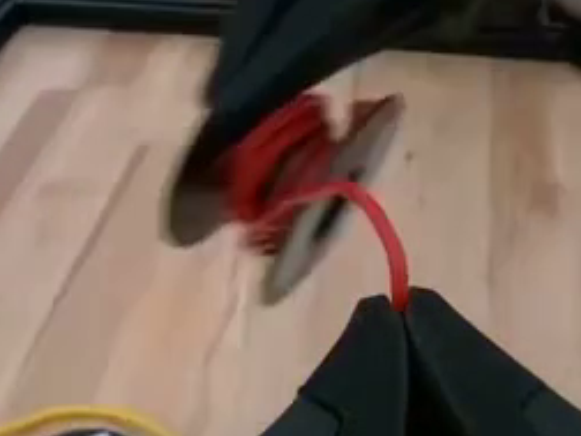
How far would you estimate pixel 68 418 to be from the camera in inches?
13.53

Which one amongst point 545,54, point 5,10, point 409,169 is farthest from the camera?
point 5,10

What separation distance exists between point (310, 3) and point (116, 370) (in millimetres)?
237

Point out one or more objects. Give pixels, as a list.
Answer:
- red cord (282, 171)
- yellow cord (68, 411)

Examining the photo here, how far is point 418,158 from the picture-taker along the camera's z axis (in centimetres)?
45.3

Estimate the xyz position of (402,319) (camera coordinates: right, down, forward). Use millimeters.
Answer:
(14, 13, 94)

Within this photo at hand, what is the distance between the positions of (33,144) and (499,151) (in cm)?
29.2

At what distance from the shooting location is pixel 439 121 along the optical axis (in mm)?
475

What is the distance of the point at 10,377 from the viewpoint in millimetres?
362

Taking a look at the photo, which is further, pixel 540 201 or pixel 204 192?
pixel 540 201

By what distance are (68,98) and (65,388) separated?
231mm

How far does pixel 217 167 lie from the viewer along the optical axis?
18.4cm

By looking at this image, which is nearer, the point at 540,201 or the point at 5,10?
the point at 540,201

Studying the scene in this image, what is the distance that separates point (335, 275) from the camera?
39.3 cm

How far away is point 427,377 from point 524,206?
36.0cm

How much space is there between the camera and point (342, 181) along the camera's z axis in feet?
0.609

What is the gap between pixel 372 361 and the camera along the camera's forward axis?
8.0 centimetres

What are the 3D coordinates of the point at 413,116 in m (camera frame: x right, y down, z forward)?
(0.081, -0.066, 0.480)
